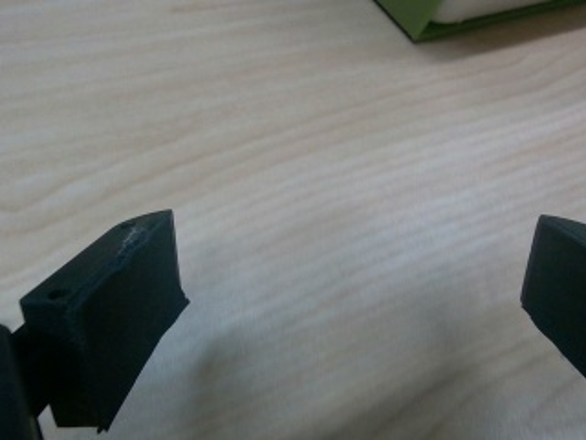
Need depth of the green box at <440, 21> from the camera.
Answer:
Approximately 0.173 m.
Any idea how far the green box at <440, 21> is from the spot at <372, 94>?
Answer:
Approximately 0.048 m.
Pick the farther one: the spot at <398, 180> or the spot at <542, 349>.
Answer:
The spot at <398, 180>.
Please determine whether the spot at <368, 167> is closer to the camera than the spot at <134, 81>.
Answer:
Yep.
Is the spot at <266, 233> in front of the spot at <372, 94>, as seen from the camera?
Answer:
Yep.
